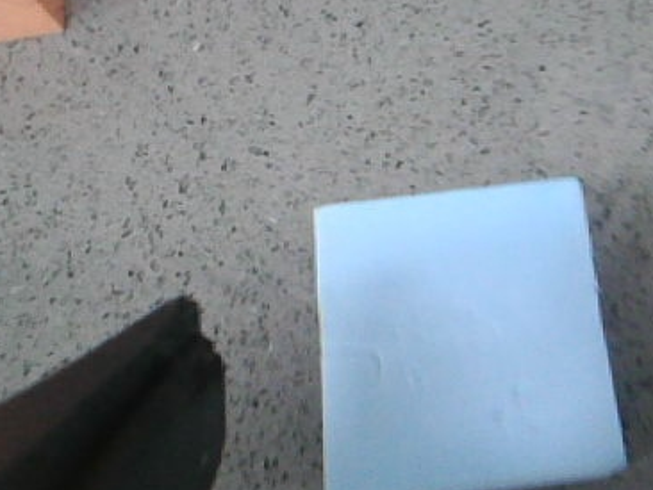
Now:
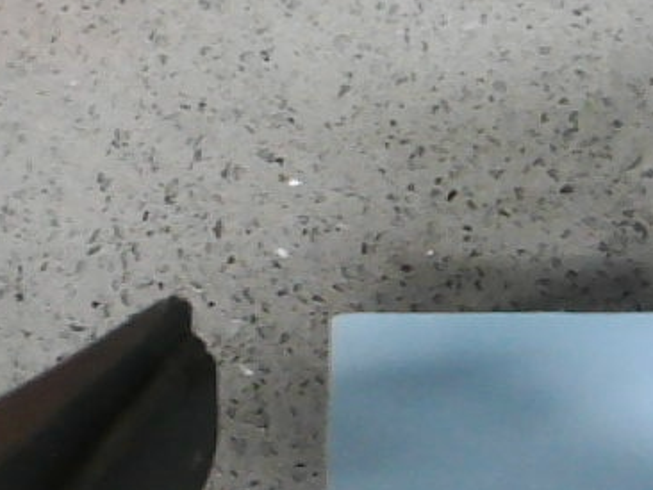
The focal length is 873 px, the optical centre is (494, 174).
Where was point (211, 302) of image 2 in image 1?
[221, 261]
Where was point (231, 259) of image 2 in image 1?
[233, 228]
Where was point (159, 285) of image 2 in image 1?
[179, 254]
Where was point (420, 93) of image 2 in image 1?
[369, 94]
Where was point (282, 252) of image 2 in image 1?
[273, 219]
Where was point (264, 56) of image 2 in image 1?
[248, 79]
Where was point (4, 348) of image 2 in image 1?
[61, 313]
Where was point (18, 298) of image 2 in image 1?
[69, 275]
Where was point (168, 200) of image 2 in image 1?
[182, 190]
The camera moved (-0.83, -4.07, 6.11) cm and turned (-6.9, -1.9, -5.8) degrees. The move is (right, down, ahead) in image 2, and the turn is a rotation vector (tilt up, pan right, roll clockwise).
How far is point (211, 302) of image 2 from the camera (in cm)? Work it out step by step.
Same point in image 1: (221, 261)
Lens distortion: small
With the camera's turn undone = (221, 261) rotated by (6.9, 1.9, 5.8) degrees = (251, 129)
Shift in y = 129 - 302 = -173 px
Pixels from centre = 129 - 174 = -45 px
Depth = (focal length * move down - pixels from centre * move ahead) / shift = (873 * (-4.07) - (-45) * 6.11) / (-173) = (-3553.11 - (-274.95)) / (-173) = -3278.16 / (-173) = 18.9 cm
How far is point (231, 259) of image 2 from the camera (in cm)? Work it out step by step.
Same point in image 1: (233, 228)
Lens distortion: small
With the camera's turn undone = (233, 228) rotated by (6.9, 1.9, 5.8) degrees = (265, 98)
Shift in y = 98 - 259 = -161 px
Pixels from centre = 98 - 174 = -76 px
Depth = (focal length * move down - pixels from centre * move ahead) / shift = (873 * (-4.07) - (-76) * 6.11) / (-161) = (-3553.11 - (-464.36)) / (-161) = -3088.75 / (-161) = 19.2 cm
